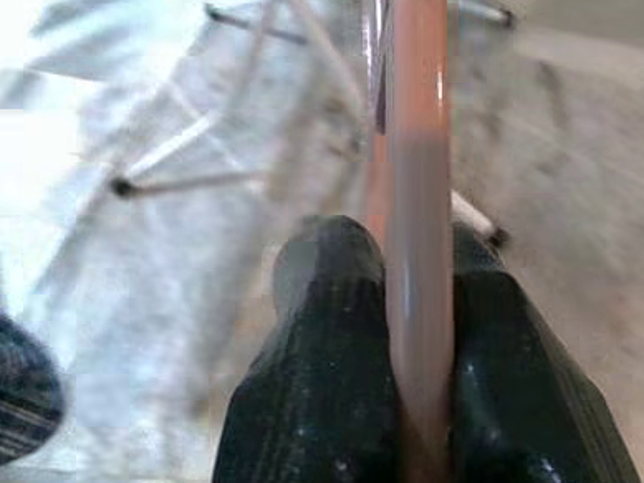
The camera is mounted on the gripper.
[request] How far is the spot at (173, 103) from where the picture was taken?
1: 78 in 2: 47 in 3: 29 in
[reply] 2: 47 in
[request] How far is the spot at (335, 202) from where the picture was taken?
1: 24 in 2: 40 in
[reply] 2: 40 in
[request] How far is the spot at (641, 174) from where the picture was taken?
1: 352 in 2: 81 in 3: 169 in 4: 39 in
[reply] 4: 39 in
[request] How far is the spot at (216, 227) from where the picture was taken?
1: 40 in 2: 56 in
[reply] 1: 40 in
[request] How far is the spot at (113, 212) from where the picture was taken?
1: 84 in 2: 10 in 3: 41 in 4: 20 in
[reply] 3: 41 in
